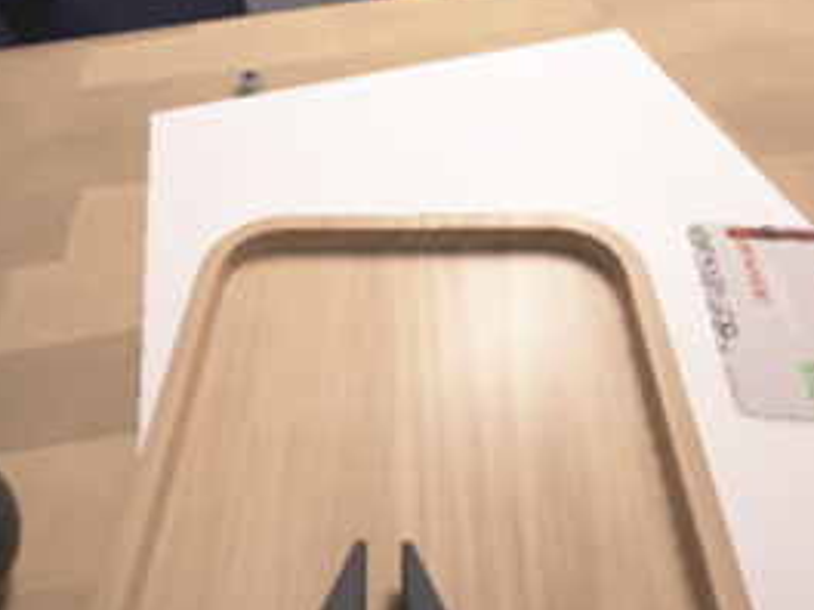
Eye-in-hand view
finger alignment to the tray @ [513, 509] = 4 cm right, then 1 cm up
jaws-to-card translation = 14 cm right, then 6 cm up, then 5 cm forward
